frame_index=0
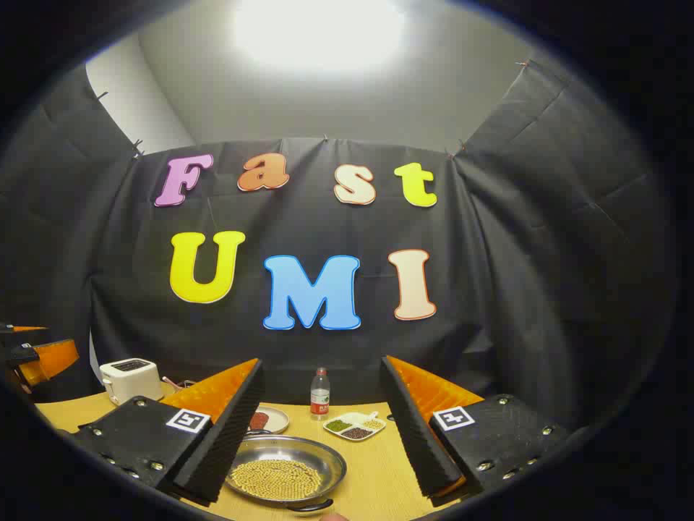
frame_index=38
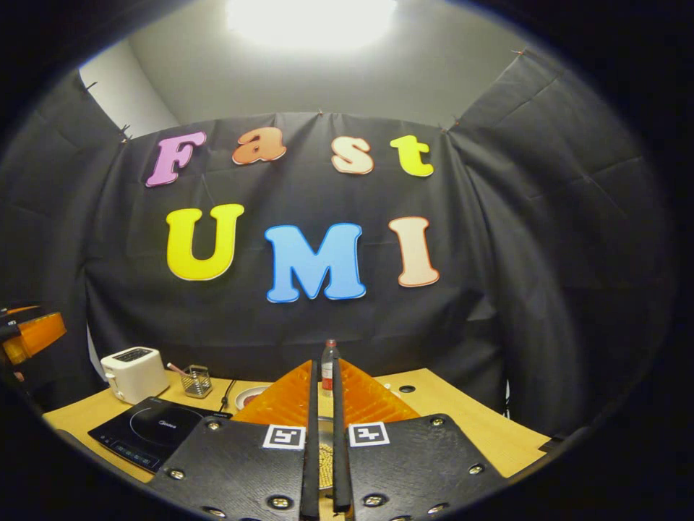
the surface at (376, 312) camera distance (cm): 81.5
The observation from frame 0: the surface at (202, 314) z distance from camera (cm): 73.6
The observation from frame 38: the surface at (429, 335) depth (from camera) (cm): 81.9
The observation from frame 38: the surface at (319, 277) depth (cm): 81.0
